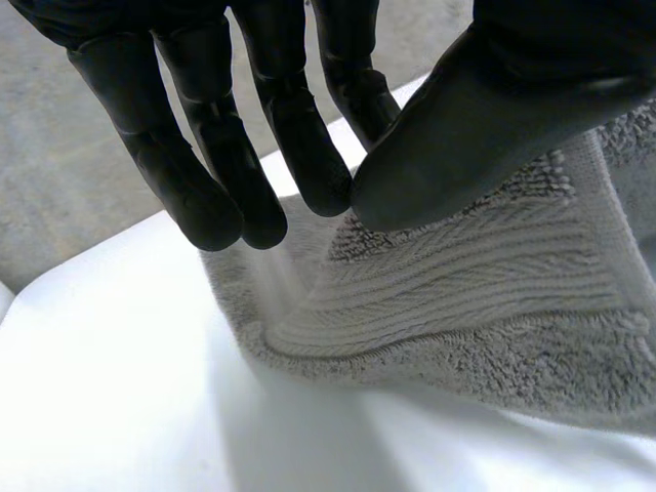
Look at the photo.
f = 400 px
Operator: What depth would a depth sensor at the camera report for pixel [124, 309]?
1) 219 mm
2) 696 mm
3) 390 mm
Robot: 3
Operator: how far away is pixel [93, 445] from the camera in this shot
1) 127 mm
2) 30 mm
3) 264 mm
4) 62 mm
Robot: 3
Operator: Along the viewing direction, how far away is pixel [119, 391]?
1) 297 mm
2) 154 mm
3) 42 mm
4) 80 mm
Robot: 1
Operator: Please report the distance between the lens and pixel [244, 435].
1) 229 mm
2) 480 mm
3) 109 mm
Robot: 1
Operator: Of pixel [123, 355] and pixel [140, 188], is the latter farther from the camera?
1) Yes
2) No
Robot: 1
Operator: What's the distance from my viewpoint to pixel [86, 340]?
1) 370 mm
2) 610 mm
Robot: 1
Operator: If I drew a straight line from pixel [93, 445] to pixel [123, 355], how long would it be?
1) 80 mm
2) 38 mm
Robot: 1
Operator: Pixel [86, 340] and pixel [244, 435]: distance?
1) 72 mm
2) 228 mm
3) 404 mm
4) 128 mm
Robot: 2
